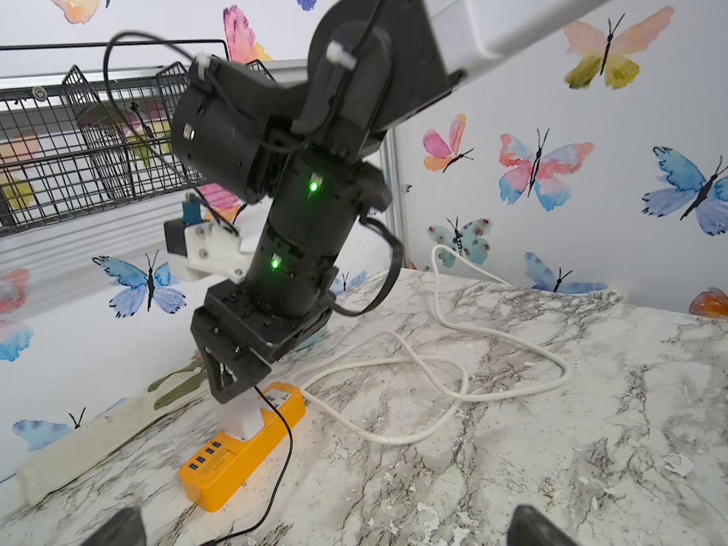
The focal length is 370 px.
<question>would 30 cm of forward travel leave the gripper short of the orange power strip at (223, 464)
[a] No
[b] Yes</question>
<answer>[a] No</answer>
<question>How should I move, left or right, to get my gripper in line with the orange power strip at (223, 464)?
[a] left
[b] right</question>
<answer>[a] left</answer>
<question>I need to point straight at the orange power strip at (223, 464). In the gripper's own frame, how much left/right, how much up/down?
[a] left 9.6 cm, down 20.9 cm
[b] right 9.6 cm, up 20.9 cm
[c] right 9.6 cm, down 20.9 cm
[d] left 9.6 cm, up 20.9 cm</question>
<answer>[a] left 9.6 cm, down 20.9 cm</answer>
